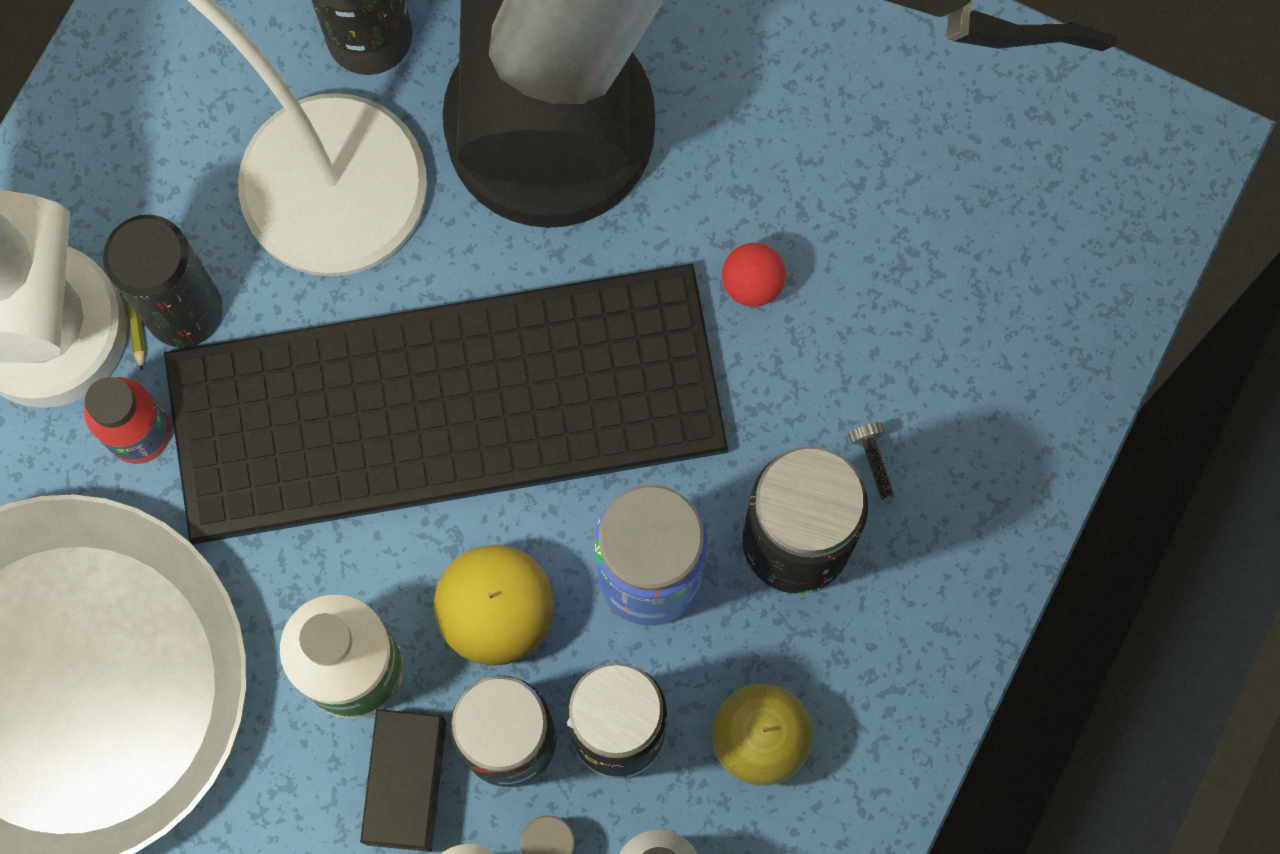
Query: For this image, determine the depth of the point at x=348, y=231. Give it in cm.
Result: 162 cm
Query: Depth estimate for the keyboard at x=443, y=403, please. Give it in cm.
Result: 160 cm
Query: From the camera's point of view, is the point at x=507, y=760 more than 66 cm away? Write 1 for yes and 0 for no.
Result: 1
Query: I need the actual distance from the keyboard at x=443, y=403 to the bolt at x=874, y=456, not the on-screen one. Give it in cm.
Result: 29 cm
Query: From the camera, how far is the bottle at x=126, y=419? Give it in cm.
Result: 153 cm
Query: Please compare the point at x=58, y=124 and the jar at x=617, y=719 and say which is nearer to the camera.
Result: the jar at x=617, y=719
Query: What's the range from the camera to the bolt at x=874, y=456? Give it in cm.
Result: 159 cm
